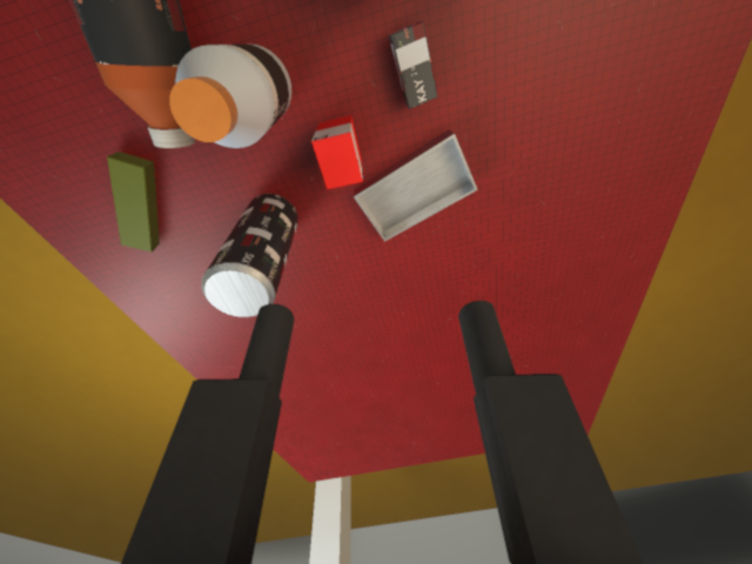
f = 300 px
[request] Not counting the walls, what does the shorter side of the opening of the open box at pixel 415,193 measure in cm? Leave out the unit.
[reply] 6
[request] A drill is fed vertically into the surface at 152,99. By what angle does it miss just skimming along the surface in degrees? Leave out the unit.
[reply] 53
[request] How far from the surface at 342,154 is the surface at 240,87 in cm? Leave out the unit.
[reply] 8
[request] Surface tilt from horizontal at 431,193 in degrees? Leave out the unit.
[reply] 0
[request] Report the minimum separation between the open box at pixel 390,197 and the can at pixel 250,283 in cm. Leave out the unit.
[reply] 7
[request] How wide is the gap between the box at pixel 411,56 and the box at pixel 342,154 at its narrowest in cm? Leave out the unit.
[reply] 5
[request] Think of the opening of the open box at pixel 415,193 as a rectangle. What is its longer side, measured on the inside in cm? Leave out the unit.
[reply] 10
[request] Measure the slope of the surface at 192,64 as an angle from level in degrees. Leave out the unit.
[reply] 59
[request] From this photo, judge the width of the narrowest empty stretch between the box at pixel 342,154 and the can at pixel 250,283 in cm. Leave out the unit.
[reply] 6
